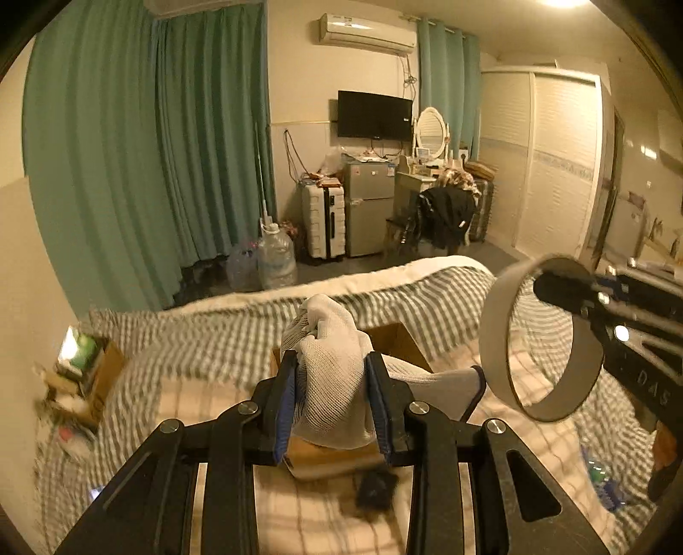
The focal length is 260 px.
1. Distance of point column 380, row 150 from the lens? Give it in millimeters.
2126
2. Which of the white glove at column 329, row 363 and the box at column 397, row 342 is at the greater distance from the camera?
box
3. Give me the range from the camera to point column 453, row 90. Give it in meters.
1.888
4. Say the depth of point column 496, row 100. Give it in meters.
1.791
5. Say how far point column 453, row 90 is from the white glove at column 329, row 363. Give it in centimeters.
303.1
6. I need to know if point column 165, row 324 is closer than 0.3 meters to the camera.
no
